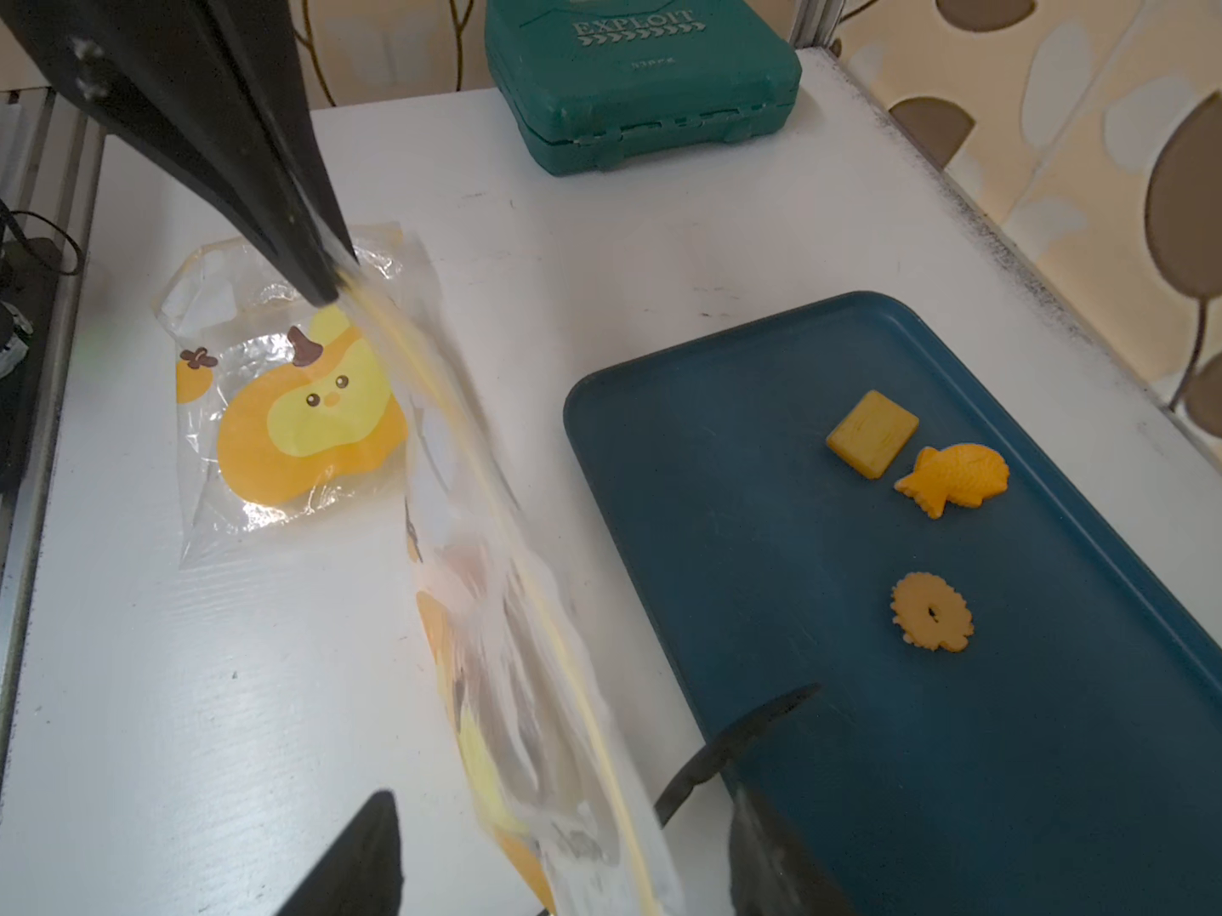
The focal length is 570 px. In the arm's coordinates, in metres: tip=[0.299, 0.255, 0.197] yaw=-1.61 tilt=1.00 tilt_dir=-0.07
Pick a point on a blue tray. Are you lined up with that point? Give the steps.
Blue tray: pixel (1061, 788)
Where the gripper would land if it went straight down: (533, 852)
Offset right in the picture ≈ 0.249 m
Offset up in the picture ≈ 0.027 m
Picture right, in the arm's axes = (cos(yaw), sin(yaw)) = (cos(-1.61), sin(-1.61)) = (-0.039, -0.999)
Picture up, in the arm's axes = (-sin(yaw), cos(yaw)) = (0.999, -0.039)
Move = offset right × picture right + offset up × picture up = 0.249 × (-0.039, -0.999) + 0.027 × (0.999, -0.039) = (0.017, -0.250) m
Goal = tip + move = (0.299, 0.255) + (0.017, -0.250) = (0.316, 0.005) m
Length of the move = √(0.017² + (-0.250)²) = 0.251 m
Lined up (within 0.02 m)? 0.251 ≥ 0.02, so no
